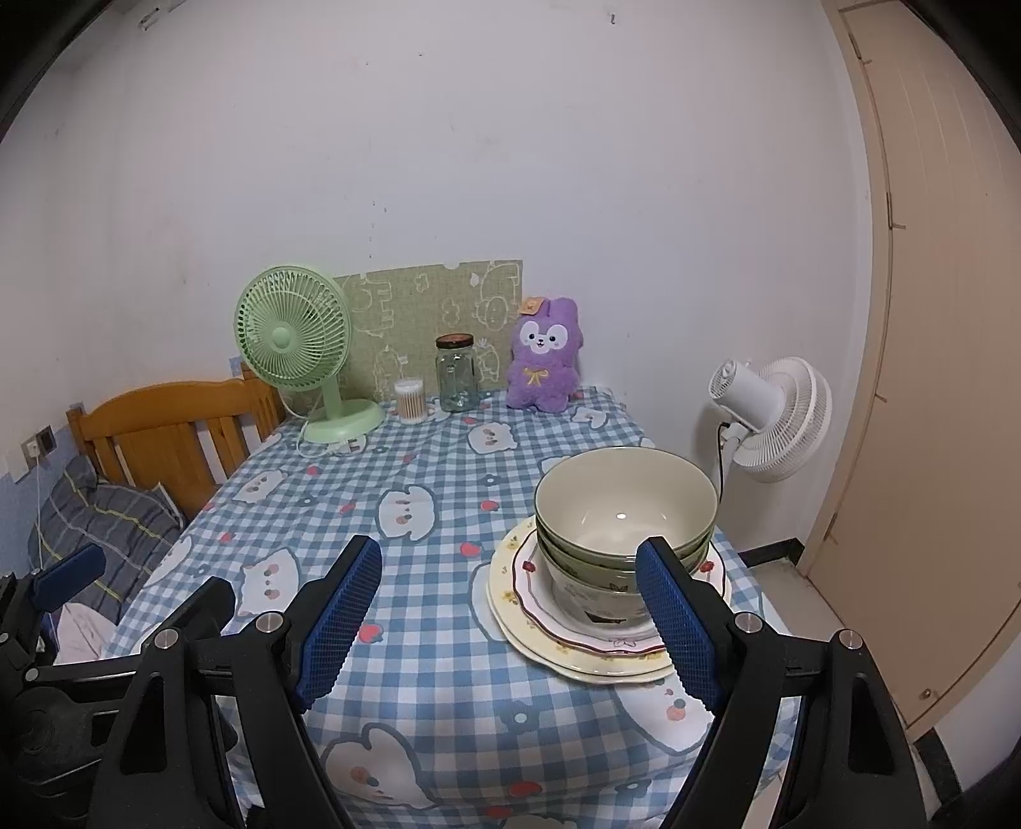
Question: To drag the green fan at x=292, y=323 toward the centre of the photo, which way should it be pulled, left or right?
Answer: right

Question: If the white floor fan at x=782, y=404's image x-coordinate (increasing rightward) were mistakenly reported using the purple plush toy's, would the value be too large or too small?
Answer: too small

Question: If the goal is to get the white floor fan at x=782, y=404 farther from the photo's vertical midline, should I tap its left or right side?
Answer: left

Question: If a divider is placed between the purple plush toy and the green fan at x=292, y=323, on which side of it in the image does the purple plush toy end up, left or right?
Answer: right

